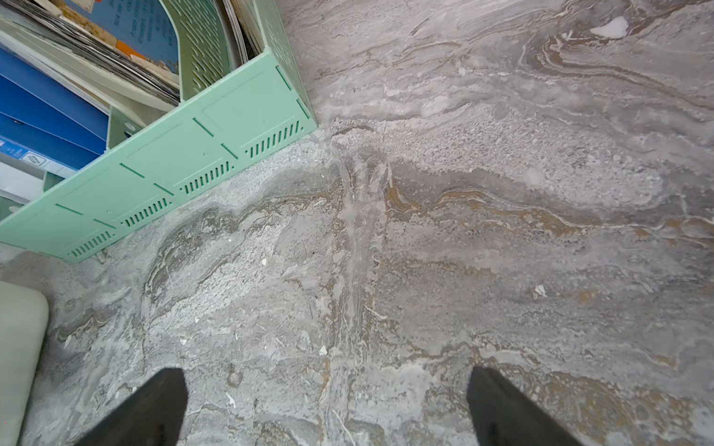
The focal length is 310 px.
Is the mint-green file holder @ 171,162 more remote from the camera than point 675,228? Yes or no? yes
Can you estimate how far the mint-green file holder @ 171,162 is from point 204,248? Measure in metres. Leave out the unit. 0.081
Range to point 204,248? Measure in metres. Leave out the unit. 0.293
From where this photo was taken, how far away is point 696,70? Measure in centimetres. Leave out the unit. 21.7
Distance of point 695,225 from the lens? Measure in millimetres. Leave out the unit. 191
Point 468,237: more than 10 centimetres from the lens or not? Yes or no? yes
